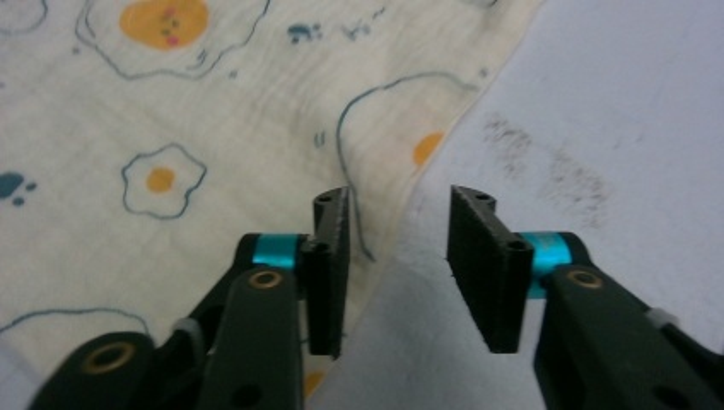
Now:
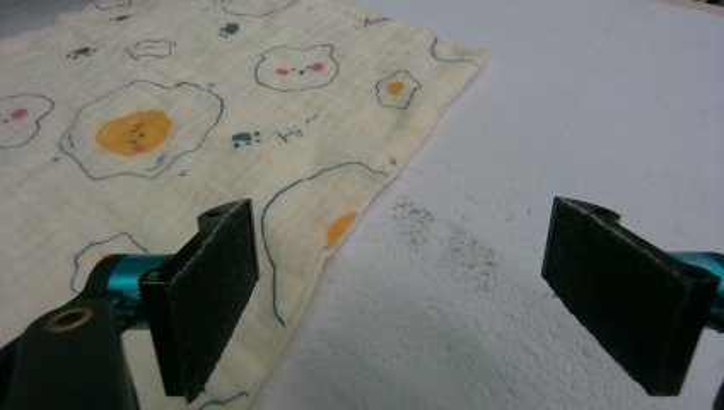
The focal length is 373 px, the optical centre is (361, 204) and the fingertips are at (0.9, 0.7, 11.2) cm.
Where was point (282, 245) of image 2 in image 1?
[363, 165]
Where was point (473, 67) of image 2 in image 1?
out of view
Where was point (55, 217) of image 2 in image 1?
[90, 122]
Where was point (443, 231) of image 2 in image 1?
[543, 157]
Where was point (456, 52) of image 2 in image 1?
out of view
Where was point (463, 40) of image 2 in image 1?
out of view
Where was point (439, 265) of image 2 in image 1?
[541, 196]
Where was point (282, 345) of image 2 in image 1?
[374, 282]
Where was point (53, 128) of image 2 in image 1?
[64, 11]
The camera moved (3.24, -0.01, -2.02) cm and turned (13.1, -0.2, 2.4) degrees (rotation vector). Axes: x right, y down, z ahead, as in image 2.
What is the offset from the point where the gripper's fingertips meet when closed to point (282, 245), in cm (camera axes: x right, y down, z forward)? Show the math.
Match in image 1: (363, 165)
Lens distortion: small
Without the rotation = (363, 165) rotated by (-13.1, 0.2, -2.4) degrees = (364, 251)
Shift in x = 364 - 282 = 82 px
Pixels from centre = 364 - 361 = 3 px
Depth = (focal length · move right - pixels from centre · move ahead) / shift = (373 · 3.24 - 3 · (-2.02)) / 82 = (1208.52 - (-6.06)) / 82 = 1214.58 / 82 = 14.8 cm
Right of the camera = (x - centre x) · depth / focal length = (282 - 361) · 14.8 / 373 = -3.1 cm
Down from the camera = (y - centre y) · depth / focal length = (245 - 204) · 14.8 / 373 = 1.6 cm
Offset = (right, down, depth) - fingertips = (-3.1, 1.6, 14.8) - (0.9, 0.7, 11.2) = (-4.0, 0.9, 3.6) cm
Between the fingers? no
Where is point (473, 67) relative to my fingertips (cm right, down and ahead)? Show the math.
Match in image 1: out of view, so can't triangulate
Estimated depth ≈ 23.0 cm
Right of the camera = (x - centre x) · depth / focal length = (473 - 361) · 23.0 / 373 = 6.9 cm
Down from the camera = (y - centre y) · depth / focal length = (67 - 204) · 23.0 / 373 = -8.4 cm
Offset = (right, down, depth) - fingertips = (6.9, -8.4, 23.0) - (0.9, 0.7, 11.2) = (6.0, -9.1, 11.8) cm
Between the fingers? no
